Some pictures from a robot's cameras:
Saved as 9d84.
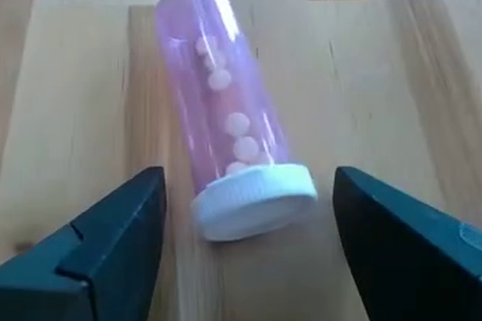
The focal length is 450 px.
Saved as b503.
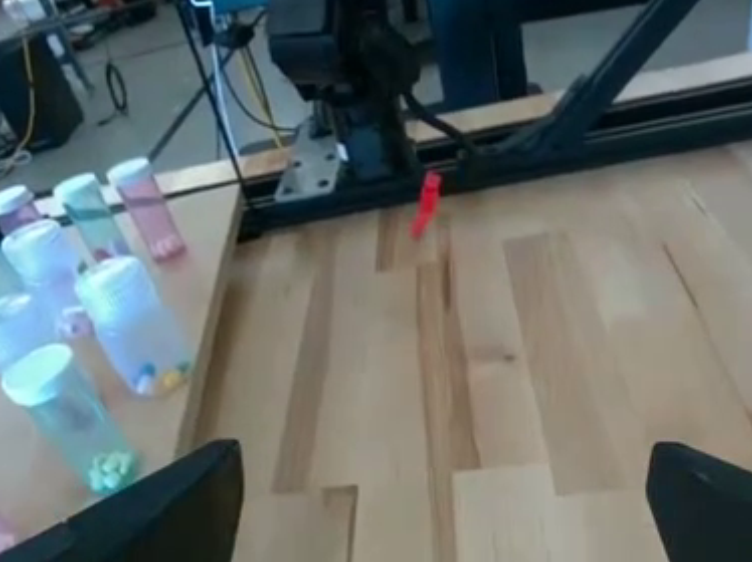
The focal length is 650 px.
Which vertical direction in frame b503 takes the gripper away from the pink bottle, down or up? down
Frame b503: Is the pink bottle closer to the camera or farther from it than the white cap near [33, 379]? farther
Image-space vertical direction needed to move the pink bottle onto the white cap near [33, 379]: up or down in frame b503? down
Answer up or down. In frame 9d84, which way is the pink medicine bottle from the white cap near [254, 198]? up
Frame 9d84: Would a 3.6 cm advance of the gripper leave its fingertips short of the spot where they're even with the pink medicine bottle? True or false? false
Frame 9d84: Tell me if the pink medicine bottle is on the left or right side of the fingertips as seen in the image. left
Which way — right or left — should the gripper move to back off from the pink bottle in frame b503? right
